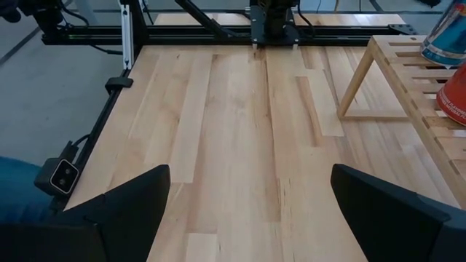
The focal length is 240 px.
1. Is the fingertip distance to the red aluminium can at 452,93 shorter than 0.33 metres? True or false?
true
